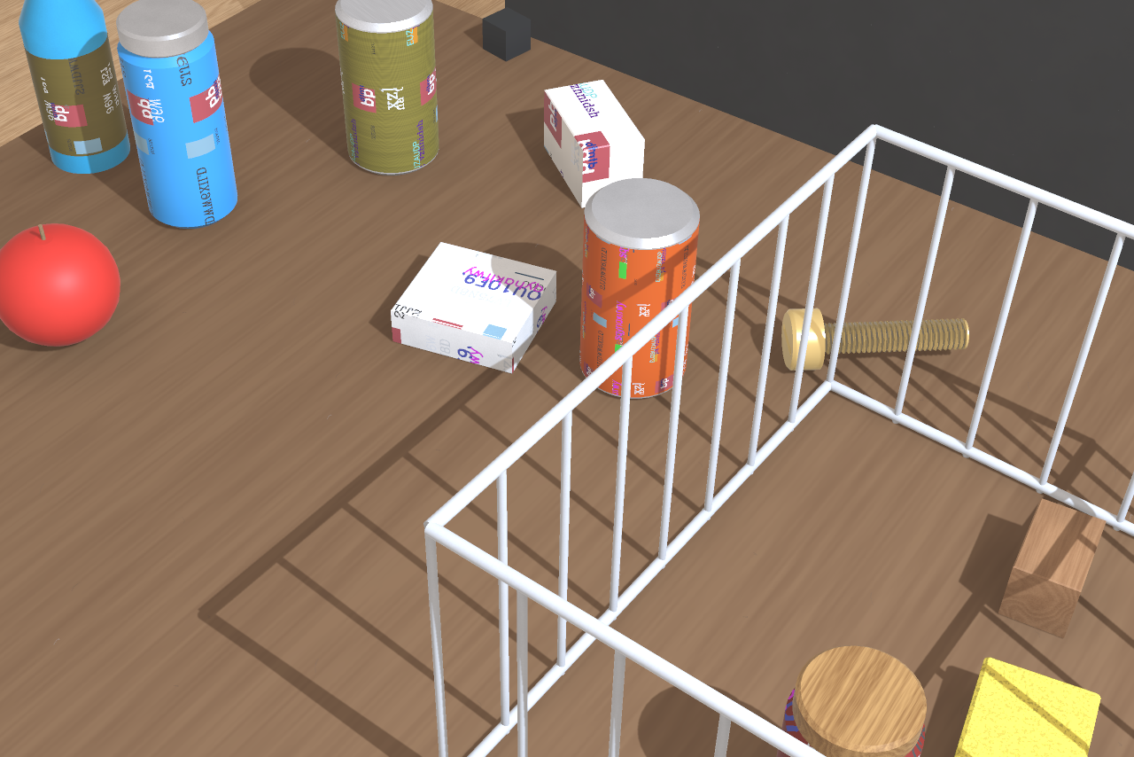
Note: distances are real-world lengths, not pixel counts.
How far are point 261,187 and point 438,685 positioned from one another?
525 mm

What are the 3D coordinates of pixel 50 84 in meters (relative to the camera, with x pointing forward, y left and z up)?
(1.069, 0.352, 0.200)

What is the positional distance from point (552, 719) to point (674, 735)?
2.40 inches

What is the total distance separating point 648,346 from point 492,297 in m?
0.117

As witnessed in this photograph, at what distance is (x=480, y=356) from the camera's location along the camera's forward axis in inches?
38.12

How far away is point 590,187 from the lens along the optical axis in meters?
1.087

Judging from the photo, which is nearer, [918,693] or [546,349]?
[918,693]

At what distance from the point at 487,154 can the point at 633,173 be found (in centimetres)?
11.8

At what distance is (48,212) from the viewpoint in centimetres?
108.3

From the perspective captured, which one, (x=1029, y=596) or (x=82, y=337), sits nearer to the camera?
(x=1029, y=596)

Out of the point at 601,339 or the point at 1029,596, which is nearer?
the point at 1029,596

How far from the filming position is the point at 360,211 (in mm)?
1090

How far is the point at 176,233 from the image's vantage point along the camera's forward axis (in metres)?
1.068

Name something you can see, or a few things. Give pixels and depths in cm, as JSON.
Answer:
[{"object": "box", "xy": [591, 137], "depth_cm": 107.5}]

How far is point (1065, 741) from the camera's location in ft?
2.439

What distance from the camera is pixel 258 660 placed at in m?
0.804

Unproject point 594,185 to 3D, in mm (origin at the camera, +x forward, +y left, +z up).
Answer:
(1087, -19, 133)

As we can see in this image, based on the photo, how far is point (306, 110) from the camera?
118.3 cm
